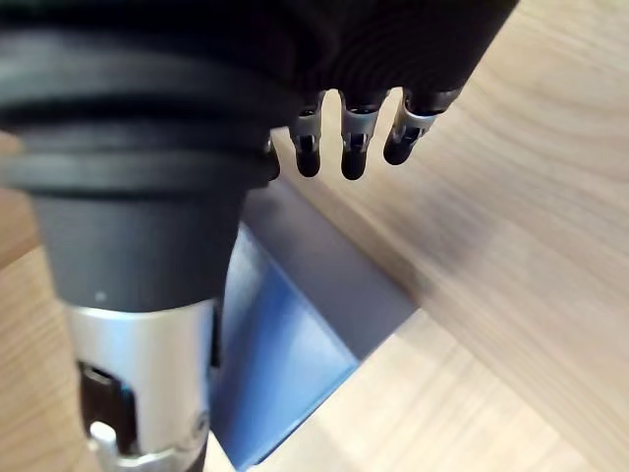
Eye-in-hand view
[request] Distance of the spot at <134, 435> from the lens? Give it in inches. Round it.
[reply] 3 in
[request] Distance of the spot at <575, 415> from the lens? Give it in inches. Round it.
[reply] 9 in
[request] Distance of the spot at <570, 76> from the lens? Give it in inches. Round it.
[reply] 4 in
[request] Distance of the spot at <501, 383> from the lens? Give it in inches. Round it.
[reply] 11 in
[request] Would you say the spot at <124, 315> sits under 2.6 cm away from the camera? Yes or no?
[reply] no
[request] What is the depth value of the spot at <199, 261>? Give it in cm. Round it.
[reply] 6 cm
